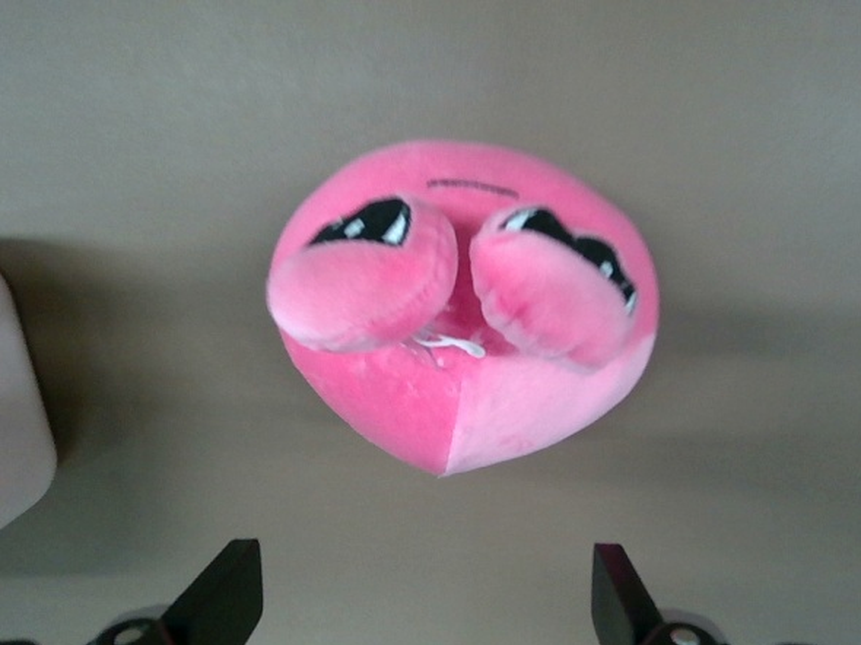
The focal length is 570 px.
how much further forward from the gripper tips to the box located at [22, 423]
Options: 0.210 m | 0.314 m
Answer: 0.210 m
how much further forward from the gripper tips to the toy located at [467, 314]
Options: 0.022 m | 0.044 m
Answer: 0.044 m
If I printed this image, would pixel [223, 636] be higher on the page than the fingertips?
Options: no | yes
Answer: no
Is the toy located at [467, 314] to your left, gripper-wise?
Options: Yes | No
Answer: No
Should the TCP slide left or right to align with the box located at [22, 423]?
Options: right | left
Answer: left
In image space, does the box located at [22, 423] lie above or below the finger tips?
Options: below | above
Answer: above
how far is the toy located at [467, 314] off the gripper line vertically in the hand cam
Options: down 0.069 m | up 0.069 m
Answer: up 0.069 m
